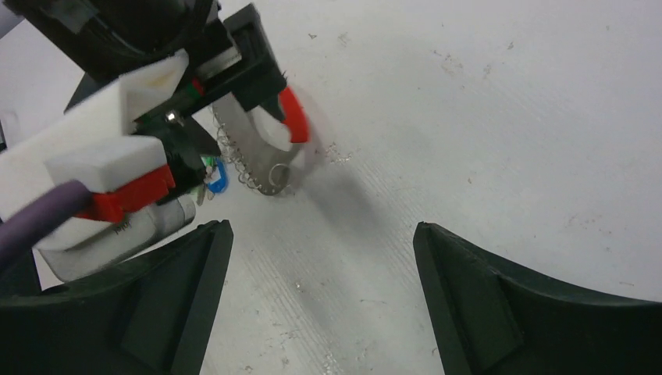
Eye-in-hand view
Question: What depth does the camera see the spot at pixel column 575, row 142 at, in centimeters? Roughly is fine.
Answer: 27 cm.

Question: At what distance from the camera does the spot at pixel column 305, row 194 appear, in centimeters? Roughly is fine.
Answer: 33 cm.

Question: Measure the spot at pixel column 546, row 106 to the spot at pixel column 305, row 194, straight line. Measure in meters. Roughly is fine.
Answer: 0.23 m.

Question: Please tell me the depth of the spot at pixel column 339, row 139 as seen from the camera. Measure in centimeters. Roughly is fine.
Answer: 33 cm.

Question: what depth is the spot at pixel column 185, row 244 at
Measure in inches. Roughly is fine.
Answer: 4 in.

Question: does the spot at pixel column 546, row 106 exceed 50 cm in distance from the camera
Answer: No.

